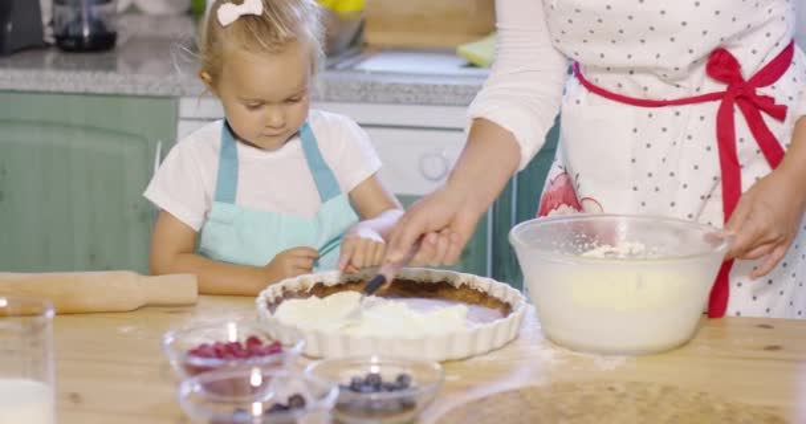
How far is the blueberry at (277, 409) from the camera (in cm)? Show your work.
Opposite edges: (265, 410), (290, 407)
Physical size ≈ 2.1 cm
Size in pixels = sqrt((290 - 265)^2 + (410 - 407)^2) = 25 px
Focal length ≈ 1930 px
Distance = focal length * physical size / size in pixels = 1930 * 2.1 / 25 = 162.1 cm
